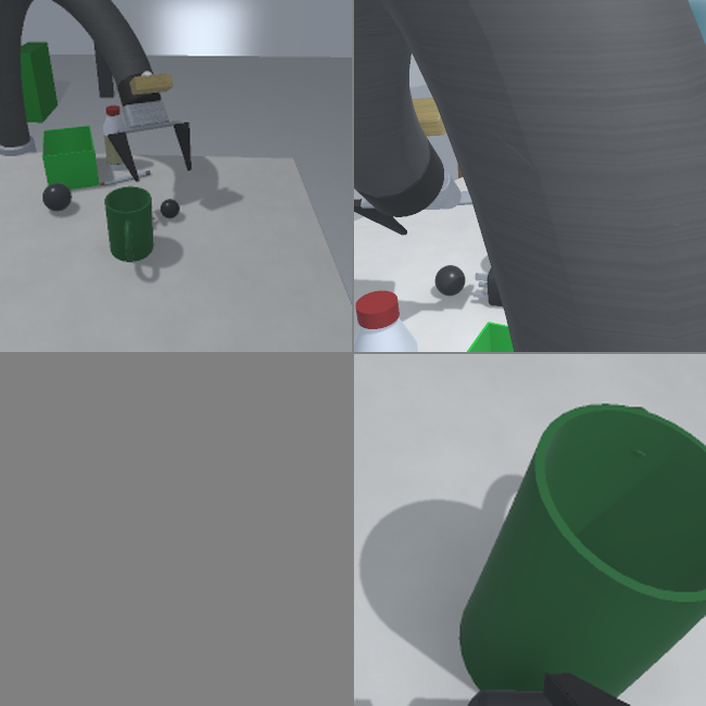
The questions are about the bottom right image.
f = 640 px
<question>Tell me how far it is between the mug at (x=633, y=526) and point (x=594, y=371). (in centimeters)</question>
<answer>17 centimeters.</answer>
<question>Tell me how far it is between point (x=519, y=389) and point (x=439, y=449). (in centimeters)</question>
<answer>7 centimeters.</answer>
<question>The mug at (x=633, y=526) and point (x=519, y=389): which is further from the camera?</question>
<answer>Point (x=519, y=389).</answer>
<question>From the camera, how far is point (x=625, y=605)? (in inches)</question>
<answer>7 inches.</answer>
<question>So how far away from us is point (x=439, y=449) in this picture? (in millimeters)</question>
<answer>314 millimeters.</answer>
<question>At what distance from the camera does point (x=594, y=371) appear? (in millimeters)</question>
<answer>393 millimeters.</answer>
